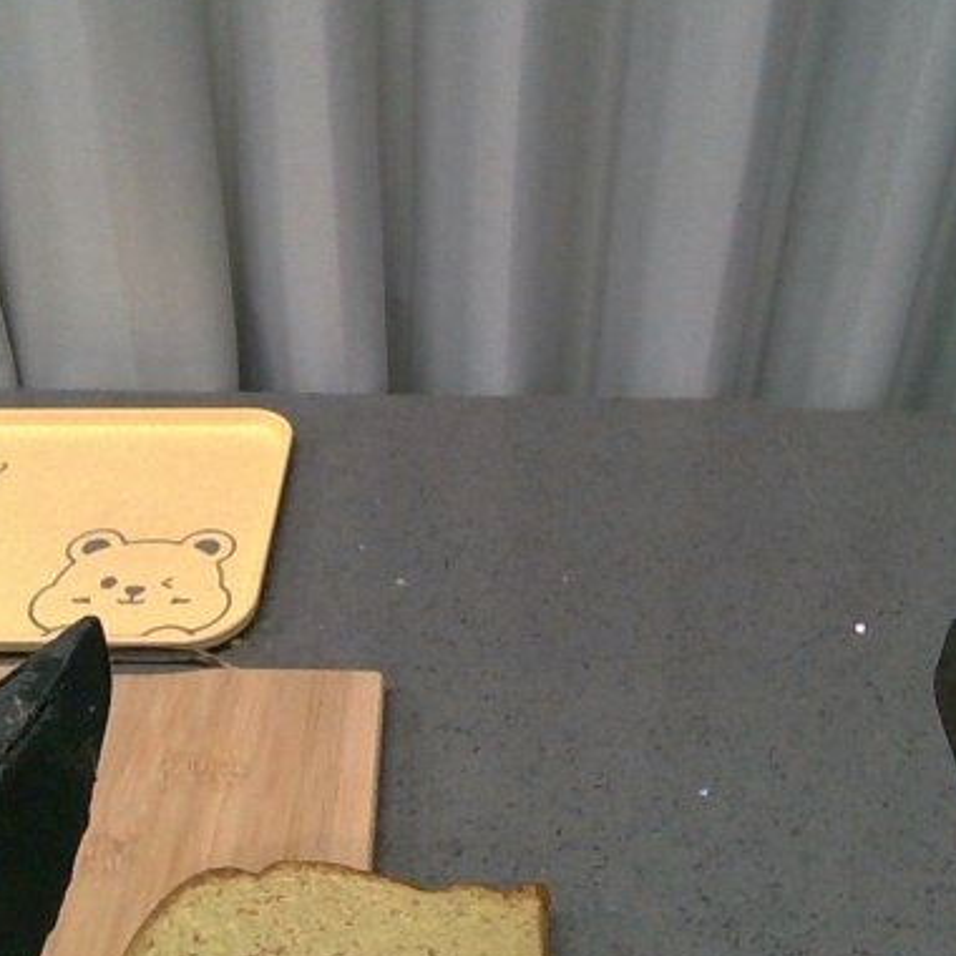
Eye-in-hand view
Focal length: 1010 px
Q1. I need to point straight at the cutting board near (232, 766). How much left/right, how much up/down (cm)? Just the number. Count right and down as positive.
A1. -8.8, 26.6

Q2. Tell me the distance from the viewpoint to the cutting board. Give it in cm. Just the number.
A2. 41.9

